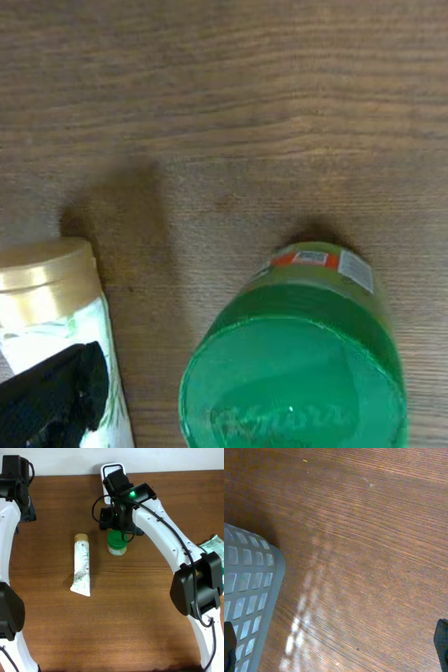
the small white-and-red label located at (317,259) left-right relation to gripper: Right
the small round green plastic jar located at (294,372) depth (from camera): 11 centimeters
